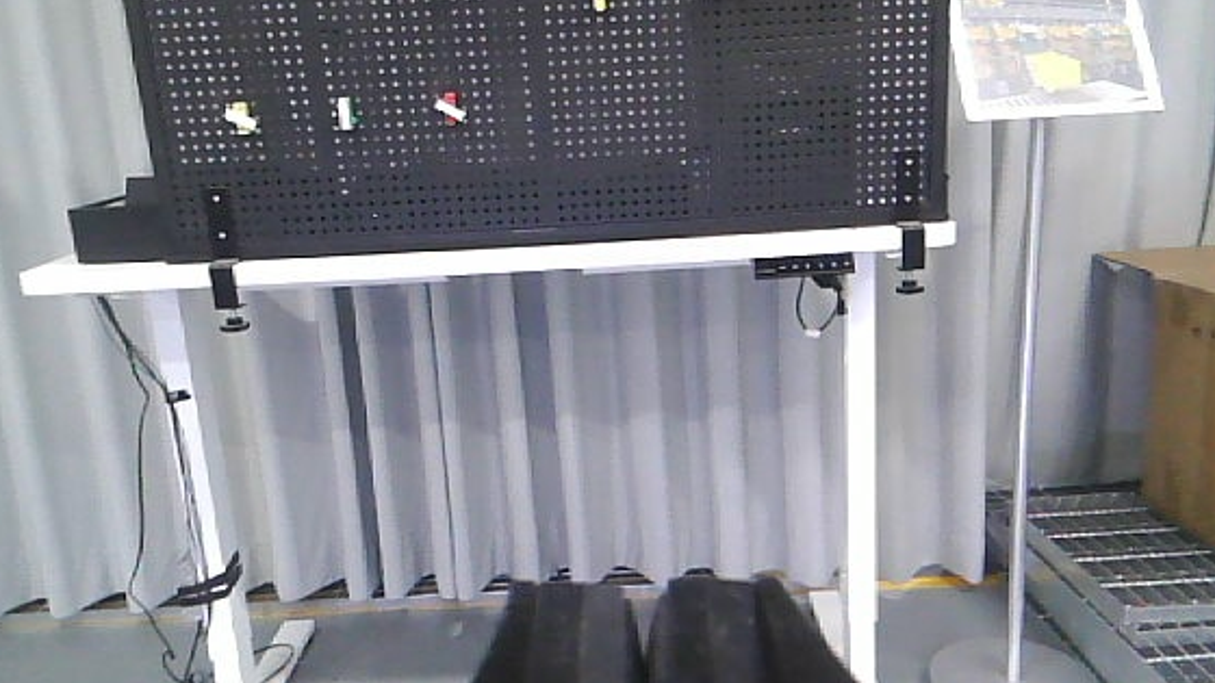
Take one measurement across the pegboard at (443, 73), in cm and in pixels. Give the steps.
Physical span ≈ 96.8 cm
Edge pixels: (139, 73), (944, 73)
Apparent span = 944 − 139 = 805 px
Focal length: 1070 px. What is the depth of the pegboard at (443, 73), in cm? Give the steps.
Depth = focal length × physical span ÷ apparent span = 1070 × 96.8 ÷ 805 = 128.7 cm
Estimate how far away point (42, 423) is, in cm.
214.6
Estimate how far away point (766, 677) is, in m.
0.096
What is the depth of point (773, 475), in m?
2.203
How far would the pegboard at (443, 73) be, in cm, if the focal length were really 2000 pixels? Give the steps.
Depth = focal length × physical span ÷ apparent span = 2000 × 96.8 ÷ 805 = 240.5 cm
